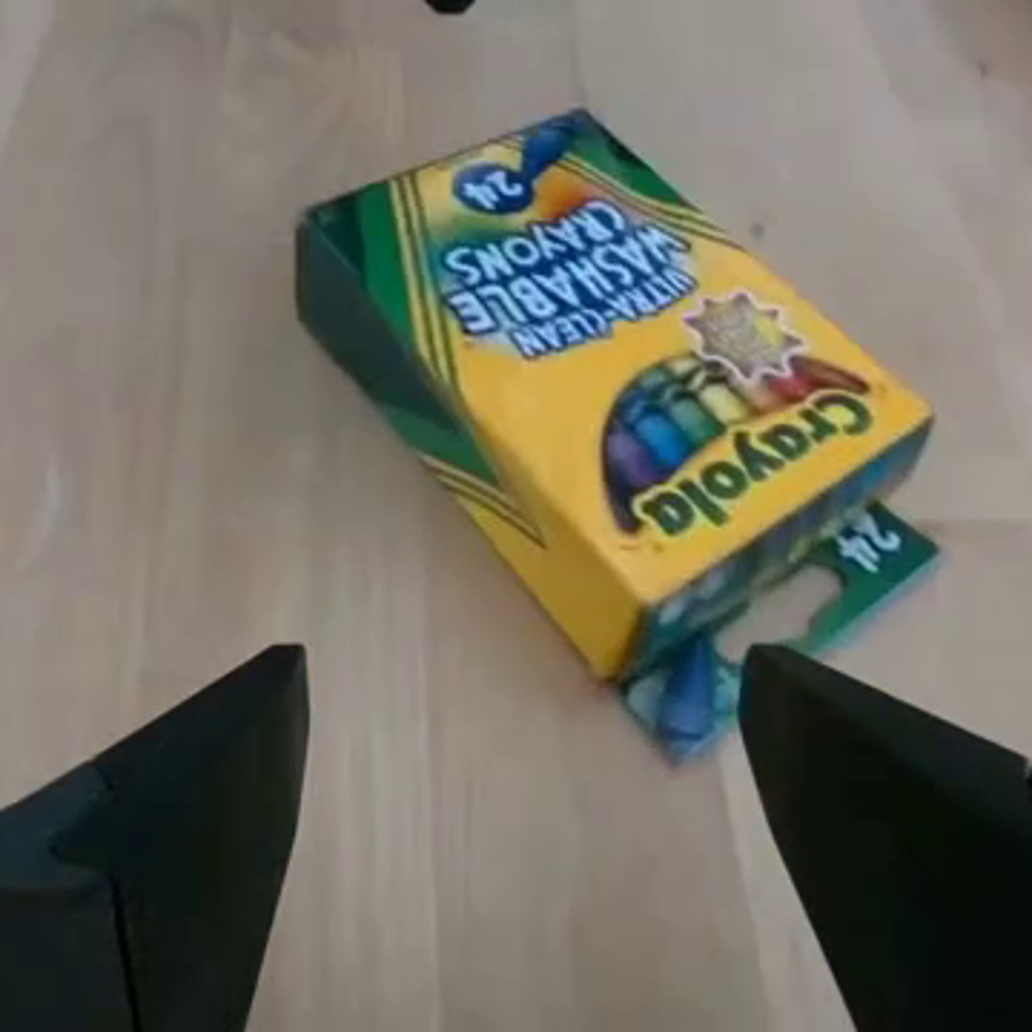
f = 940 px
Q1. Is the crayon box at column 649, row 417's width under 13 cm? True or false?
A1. True

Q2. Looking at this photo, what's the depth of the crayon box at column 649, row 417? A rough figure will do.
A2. About 15 cm

